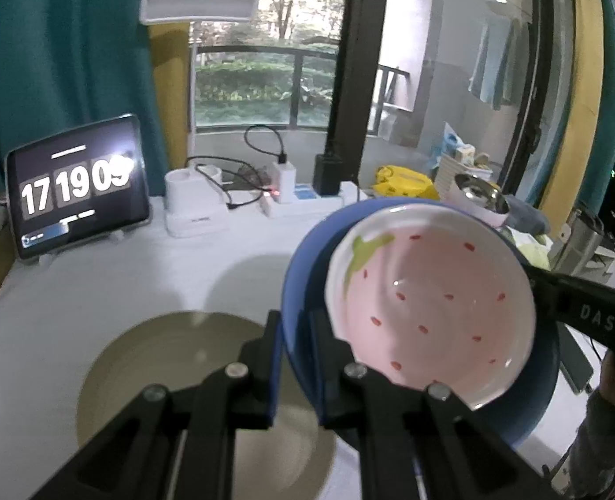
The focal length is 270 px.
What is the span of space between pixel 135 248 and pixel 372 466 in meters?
0.39

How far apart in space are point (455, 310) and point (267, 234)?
0.29 m

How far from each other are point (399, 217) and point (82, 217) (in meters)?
0.41

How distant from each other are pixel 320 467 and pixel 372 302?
12.1cm

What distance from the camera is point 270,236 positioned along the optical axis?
397mm

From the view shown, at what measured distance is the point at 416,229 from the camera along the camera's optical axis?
165 mm

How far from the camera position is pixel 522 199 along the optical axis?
991mm

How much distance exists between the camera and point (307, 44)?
0.46 meters

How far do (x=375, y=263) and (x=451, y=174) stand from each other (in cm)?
47.5

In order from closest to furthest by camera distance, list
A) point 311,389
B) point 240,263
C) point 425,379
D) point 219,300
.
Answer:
point 311,389 → point 425,379 → point 219,300 → point 240,263

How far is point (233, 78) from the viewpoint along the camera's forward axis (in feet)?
1.51

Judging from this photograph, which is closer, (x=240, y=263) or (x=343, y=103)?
(x=240, y=263)

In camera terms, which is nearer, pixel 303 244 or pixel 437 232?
pixel 303 244

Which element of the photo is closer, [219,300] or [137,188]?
[219,300]

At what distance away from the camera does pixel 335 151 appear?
604mm

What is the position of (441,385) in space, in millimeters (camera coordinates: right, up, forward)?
(41, -41, 68)

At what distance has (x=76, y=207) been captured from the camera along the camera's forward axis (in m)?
0.29

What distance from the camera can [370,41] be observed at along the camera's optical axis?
436 millimetres

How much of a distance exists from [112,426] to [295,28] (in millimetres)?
641

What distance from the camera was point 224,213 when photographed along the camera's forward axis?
415 millimetres

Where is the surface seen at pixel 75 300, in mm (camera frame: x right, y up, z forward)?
(-282, -62, 235)

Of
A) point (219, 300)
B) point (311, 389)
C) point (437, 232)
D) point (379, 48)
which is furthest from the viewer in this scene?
point (379, 48)

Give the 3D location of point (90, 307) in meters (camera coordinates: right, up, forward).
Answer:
(-0.252, -0.067, 0.235)
